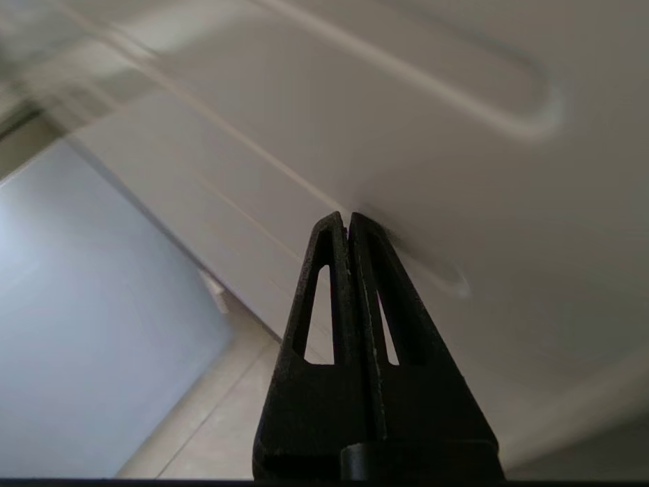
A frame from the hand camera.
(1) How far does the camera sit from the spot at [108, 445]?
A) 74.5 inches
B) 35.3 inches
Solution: B) 35.3 inches
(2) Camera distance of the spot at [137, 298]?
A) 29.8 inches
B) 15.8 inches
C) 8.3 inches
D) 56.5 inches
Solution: A) 29.8 inches
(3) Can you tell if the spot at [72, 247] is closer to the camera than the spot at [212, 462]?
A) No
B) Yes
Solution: B) Yes
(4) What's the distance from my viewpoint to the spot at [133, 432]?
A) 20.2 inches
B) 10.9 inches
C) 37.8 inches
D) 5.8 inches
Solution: C) 37.8 inches
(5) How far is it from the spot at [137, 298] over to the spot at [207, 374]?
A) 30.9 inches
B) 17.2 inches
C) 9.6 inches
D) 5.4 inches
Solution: B) 17.2 inches
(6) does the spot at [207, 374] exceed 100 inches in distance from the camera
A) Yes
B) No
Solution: B) No
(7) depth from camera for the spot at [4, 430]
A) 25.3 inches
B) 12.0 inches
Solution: A) 25.3 inches
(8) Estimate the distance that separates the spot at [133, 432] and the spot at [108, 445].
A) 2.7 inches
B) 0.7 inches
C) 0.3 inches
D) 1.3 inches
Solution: A) 2.7 inches
